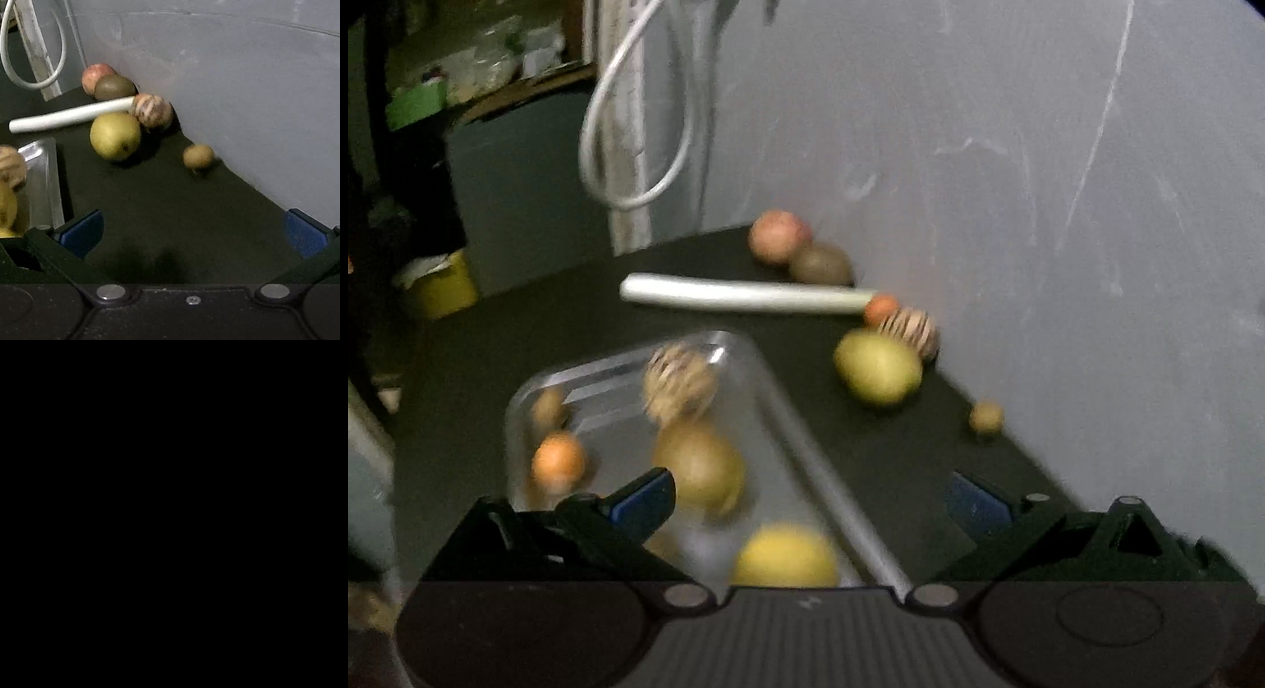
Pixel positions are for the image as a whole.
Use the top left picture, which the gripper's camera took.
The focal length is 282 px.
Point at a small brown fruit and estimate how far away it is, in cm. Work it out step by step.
Location: (198, 156)
Edge pixels: (183, 161), (213, 151)
Apparent size = sqrt((213 - 183)**2 + (161 - 151)**2) = 32 px
True size ~ 2.9 cm
Depth = focal length * true size / apparent size = 282 * 2.9 / 32 = 25.6 cm
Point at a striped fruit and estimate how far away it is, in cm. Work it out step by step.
Location: (153, 111)
Edge pixels: (131, 106), (173, 120)
Apparent size = sqrt((173 - 131)**2 + (120 - 106)**2) = 44 px
True size ~ 4.9 cm
Depth = focal length * true size / apparent size = 282 * 4.9 / 44 = 31.4 cm
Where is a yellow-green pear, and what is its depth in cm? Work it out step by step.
Location: (114, 136)
Edge pixels: (112, 111), (119, 162)
Apparent size = sqrt((119 - 112)**2 + (162 - 111)**2) = 51 px
True size ~ 5.2 cm
Depth = focal length * true size / apparent size = 282 * 5.2 / 51 = 28.8 cm
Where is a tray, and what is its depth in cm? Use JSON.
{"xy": [47, 170], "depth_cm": 30.2}
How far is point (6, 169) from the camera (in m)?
0.264
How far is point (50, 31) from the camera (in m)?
0.643
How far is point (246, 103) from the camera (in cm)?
20.6
